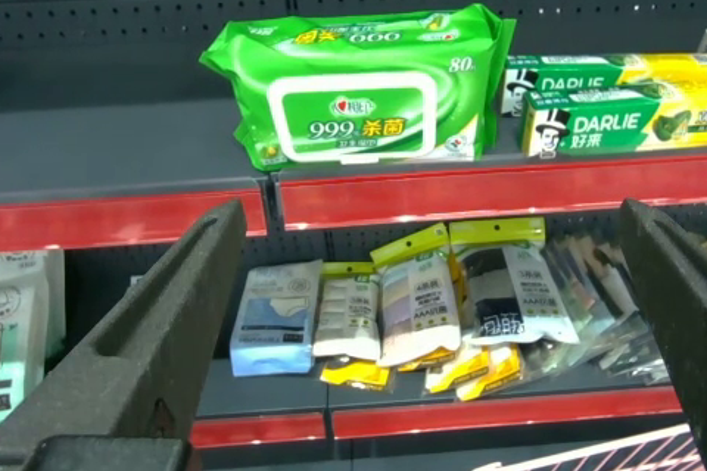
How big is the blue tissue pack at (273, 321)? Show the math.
Actual span ≈ 17.7 cm
Opposite edges: (269, 374), (279, 266)
Span in the image = √((279 - 269)² + (374 - 266)²) = 108 px
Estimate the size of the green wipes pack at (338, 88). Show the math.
Actual span ≈ 18.1 cm
Opposite edges: (236, 94), (498, 81)
Span in the image = √((498 - 236)² + (94 - 81)²) = 262 px
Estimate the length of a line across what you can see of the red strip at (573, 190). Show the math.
Actual span ≈ 3.8 cm
Opposite edges: (571, 164), (575, 209)
Span in the image = √((575 - 571)² + (209 - 164)²) = 45 px
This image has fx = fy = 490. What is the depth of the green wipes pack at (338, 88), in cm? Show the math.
Distance = focal length · actual span / span in the image = 490 · 18.1 / 262 = 33.9 cm
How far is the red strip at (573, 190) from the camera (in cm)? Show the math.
Distance = focal length · actual span / span in the image = 490 · 3.8 / 45 = 41.4 cm
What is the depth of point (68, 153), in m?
0.42
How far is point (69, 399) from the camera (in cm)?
7.2
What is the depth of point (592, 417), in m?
0.77
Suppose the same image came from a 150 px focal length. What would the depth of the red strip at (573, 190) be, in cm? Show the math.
Distance = focal length · actual span / span in the image = 150 · 3.8 / 45 = 12.7 cm
